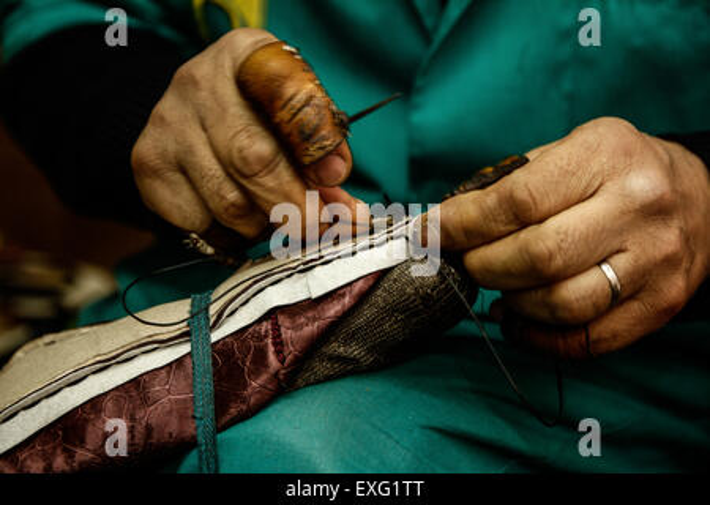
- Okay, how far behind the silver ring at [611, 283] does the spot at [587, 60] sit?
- 10.0 centimeters.
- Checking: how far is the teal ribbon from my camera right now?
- 29.6 centimeters.
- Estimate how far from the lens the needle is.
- 32.6 centimeters.
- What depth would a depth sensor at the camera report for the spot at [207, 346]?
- 30.0 centimeters.
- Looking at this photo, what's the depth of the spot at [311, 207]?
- 33.8 centimeters.
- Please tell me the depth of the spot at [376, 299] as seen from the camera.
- 30.3 centimeters.
